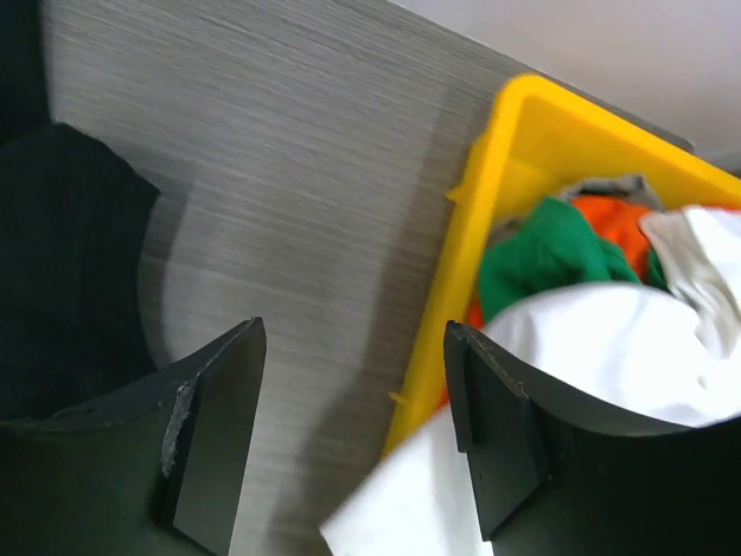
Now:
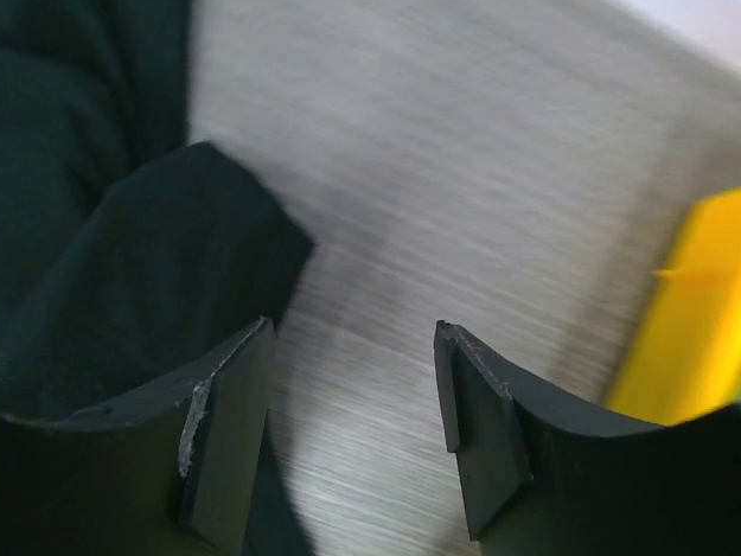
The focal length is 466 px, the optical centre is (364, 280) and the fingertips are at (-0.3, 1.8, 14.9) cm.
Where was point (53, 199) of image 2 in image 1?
out of view
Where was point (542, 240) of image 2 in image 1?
[359, 184]
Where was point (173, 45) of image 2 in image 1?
[30, 58]
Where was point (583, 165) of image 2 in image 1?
[382, 124]
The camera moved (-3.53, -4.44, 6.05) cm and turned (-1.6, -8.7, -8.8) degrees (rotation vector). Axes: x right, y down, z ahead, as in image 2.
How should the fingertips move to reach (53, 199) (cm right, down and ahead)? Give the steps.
Same point in image 1: out of view, so can't triangulate
Depth ≈ 17.0 cm
Right of the camera ≈ -11.5 cm
Down from the camera ≈ -3.0 cm
From the fingertips = (right, down, depth) - fingertips = (-11.5, -3.0, 17.0) - (-0.3, 1.8, 14.9) = (-11.2, -4.8, 2.1) cm
If I closed now, would that point be between the fingertips? no
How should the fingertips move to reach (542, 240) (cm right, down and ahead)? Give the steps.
Same point in image 1: (359, 184)
Lens distortion: small
Without the rotation = (359, 184) rotated by (1.6, 8.7, 8.8) degrees = (446, 175)
Parallax in x = 446 - 542 = -96 px
Pixels from centre = 446 - 364 = 82 px
Depth = (focal length · move right - pixels from centre · move ahead) / parallax = (466 · (-3.53) - 82 · 6.05) / (-96) = (-1644.98 - 496.1) / (-96) = -2141.08 / (-96) = 22.3 cm
Right of the camera = (x - centre x) · depth / focal length = (542 - 364) · 22.3 / 466 = 8.5 cm
Down from the camera = (y - centre y) · depth / focal length = (240 - 280) · 22.3 / 466 = -1.9 cm
From the fingertips = (right, down, depth) - fingertips = (8.5, -1.9, 22.3) - (-0.3, 1.8, 14.9) = (8.8, -3.7, 7.4) cm
If I closed now, would that point be between the fingertips? no
